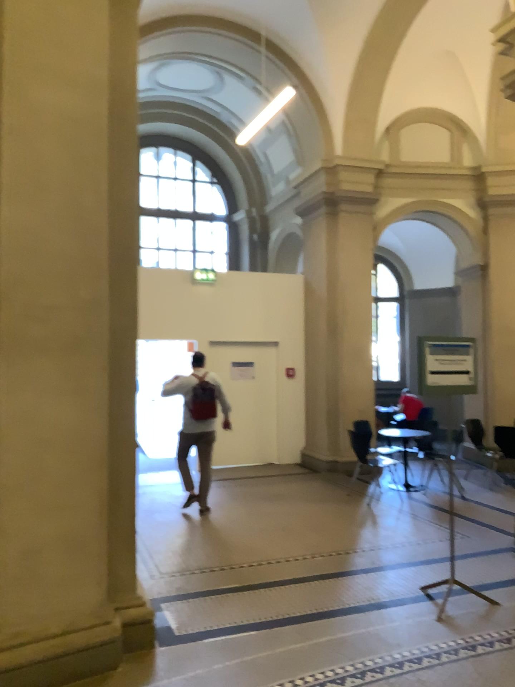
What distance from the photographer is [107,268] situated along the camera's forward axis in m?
3.35

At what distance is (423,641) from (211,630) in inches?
49.0

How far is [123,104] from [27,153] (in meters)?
0.74

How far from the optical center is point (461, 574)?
4.26m

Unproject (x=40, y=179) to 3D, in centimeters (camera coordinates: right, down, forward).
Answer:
(-115, -83, 307)

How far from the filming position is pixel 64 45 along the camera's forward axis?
3168 mm

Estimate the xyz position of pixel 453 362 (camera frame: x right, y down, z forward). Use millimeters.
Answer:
(1403, 187, 4102)

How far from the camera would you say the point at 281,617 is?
11.9 ft

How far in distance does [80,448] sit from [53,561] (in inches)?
23.3

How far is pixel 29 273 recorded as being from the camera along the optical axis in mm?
3020

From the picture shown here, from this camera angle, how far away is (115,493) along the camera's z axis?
3332 millimetres

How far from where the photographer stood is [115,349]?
342 centimetres

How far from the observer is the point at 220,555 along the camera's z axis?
4.73 meters

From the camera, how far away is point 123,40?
350 centimetres

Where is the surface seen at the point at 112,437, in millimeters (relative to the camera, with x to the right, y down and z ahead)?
(-836, 590, 3348)

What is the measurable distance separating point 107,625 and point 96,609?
12 cm

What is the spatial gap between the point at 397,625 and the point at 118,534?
178 cm

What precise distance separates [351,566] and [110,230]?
10.1 ft
